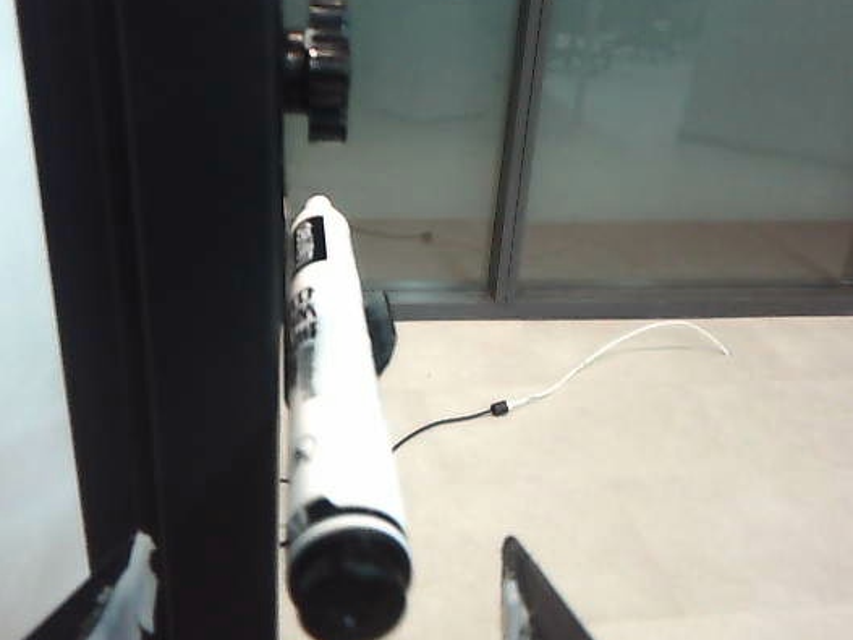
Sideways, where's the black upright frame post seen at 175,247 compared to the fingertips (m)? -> left: 0.025 m
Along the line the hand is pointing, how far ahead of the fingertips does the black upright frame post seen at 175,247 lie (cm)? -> 3.4 cm
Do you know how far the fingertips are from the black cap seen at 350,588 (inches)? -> 0.4 in
